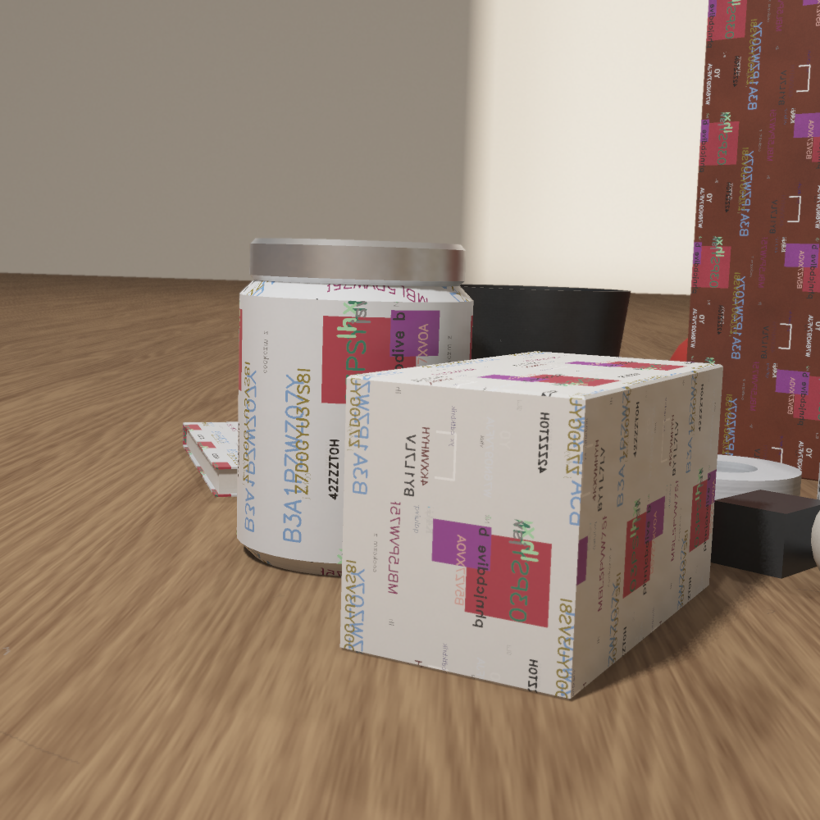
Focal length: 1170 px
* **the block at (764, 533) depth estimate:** 42 cm
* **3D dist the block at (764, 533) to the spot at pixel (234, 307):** 212 cm
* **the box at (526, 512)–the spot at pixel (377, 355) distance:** 11 cm
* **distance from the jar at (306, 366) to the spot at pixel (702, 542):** 15 cm
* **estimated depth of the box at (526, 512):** 30 cm
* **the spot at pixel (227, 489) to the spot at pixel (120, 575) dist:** 14 cm
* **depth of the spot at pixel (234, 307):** 246 cm
